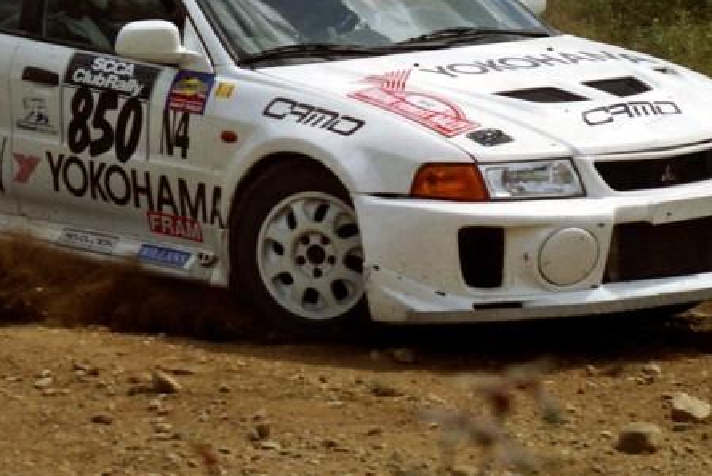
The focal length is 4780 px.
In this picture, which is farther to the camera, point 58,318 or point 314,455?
point 58,318

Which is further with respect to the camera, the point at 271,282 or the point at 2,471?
the point at 271,282

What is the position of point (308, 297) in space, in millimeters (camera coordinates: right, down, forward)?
(-163, 201, 16203)

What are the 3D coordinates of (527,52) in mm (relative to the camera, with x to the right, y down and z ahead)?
(623, -675, 17398)

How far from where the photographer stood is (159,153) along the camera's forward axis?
55.8 ft

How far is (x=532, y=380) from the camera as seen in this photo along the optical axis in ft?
21.3

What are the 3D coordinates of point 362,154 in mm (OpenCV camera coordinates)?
(21, -272, 15631)

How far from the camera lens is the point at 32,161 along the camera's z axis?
17.9 metres

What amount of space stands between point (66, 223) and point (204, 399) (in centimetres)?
352

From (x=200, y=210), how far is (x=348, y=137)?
1.19m

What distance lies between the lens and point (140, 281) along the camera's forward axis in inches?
683

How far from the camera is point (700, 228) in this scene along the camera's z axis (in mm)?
16025

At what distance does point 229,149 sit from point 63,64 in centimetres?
133

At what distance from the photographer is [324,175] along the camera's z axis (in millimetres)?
16019

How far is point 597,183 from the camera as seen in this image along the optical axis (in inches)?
612

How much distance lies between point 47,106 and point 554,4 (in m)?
13.2

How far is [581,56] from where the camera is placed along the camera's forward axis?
17387 mm

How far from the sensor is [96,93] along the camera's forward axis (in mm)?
17391

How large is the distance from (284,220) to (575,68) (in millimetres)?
1395

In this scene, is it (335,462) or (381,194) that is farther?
(381,194)

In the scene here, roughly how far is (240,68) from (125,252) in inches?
38.5
